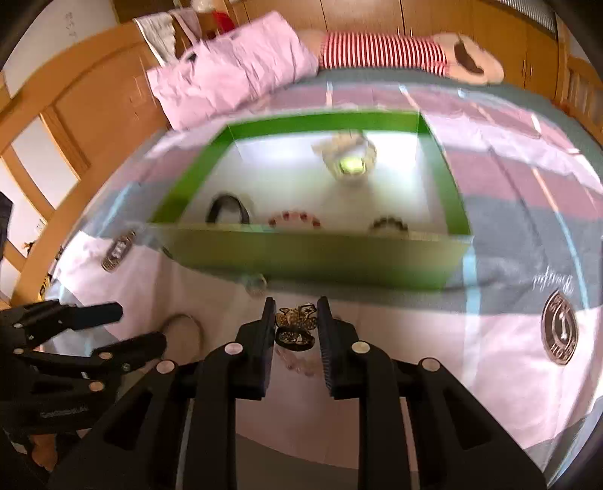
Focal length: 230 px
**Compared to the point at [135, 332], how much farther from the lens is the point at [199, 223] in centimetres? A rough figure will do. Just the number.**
7

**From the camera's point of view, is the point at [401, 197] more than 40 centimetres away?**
No

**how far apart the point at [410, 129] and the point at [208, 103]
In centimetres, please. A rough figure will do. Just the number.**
54

